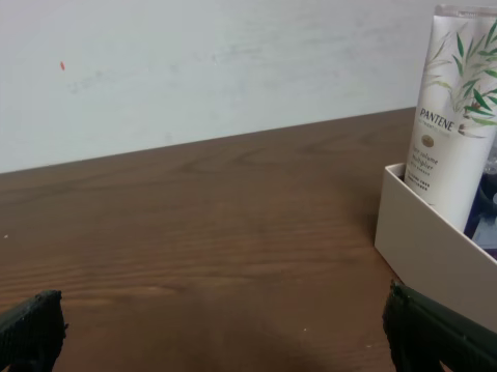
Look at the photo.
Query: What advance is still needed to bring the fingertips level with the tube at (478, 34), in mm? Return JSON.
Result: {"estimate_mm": 148}
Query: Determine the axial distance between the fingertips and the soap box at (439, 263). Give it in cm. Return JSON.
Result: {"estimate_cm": 11.6}
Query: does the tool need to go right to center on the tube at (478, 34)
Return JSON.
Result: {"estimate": true}
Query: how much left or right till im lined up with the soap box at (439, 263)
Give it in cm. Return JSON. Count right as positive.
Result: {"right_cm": 15.6}
